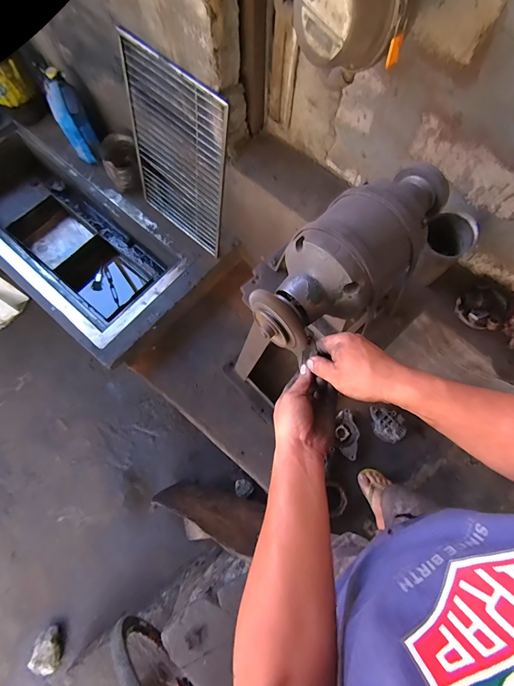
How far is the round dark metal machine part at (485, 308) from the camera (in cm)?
96.5
